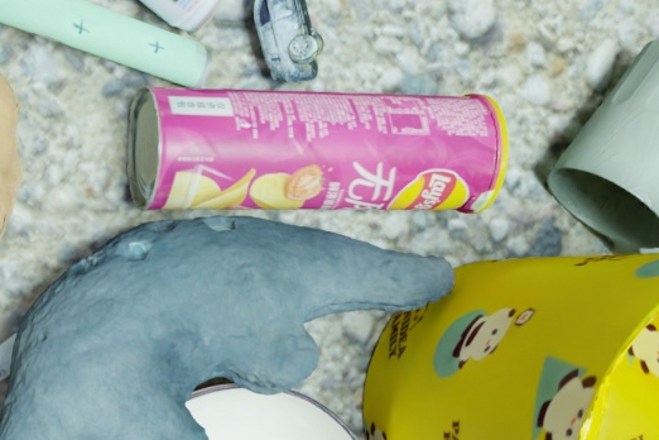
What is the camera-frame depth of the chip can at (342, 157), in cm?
67.0
